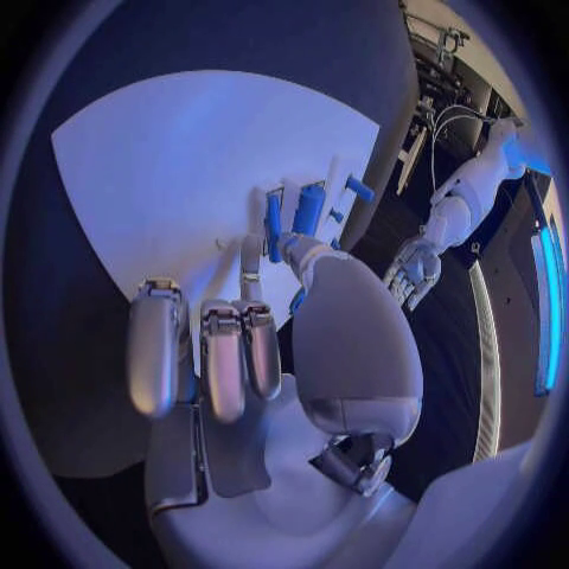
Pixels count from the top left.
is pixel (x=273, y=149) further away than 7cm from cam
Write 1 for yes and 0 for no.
1
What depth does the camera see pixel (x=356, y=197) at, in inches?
About 12.5in from the camera.
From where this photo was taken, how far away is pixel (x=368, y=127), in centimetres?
18.4cm, roughly.
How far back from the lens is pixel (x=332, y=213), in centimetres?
Looks like 22.8cm.
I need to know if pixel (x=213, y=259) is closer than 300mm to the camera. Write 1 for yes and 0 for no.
1
